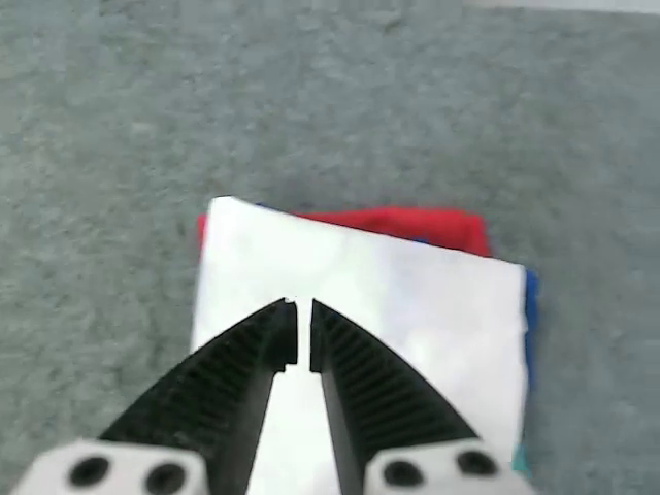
(1) Checking: how far is the surface at (650, 292) from my camera right now? No need to be exact. Reply in plain English.
Solution: About 30 cm.
(2) Nearer to camera: the white shirt at (371, 309), or the surface at (440, 149)? Reply in plain English.
Solution: The white shirt at (371, 309) is closer.
(3) Straight-line distance, the surface at (277, 417) to the white shirt at (371, 309)? No need to be exact. Reply in plain English.
Solution: Approximately 8 cm.
(4) Camera distance of the surface at (178, 250)? No need to be exact. Reply in plain English.
Solution: The depth is 29 cm.
(5) Could you figure out which of the surface at (292, 63) and the surface at (277, 417) is farther away? Reply in plain English.
Solution: The surface at (292, 63), it's more distant.
